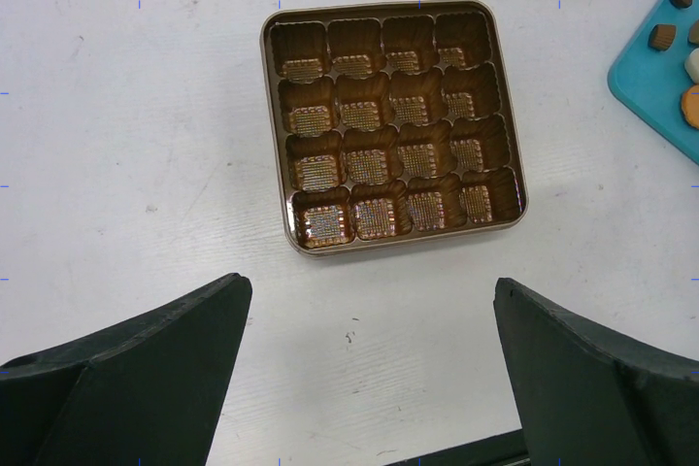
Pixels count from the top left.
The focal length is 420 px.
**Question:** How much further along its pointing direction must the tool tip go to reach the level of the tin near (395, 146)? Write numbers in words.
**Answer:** twenty centimetres

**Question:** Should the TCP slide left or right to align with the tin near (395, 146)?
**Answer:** right

